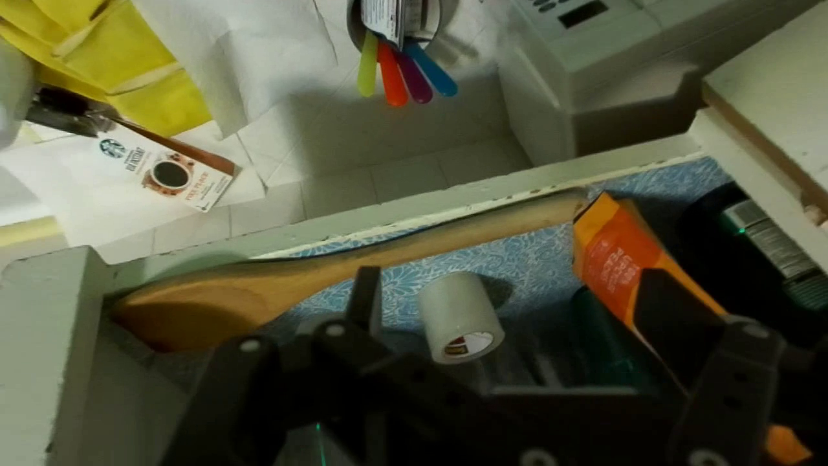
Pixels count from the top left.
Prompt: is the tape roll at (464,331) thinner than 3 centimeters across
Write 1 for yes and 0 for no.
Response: 0

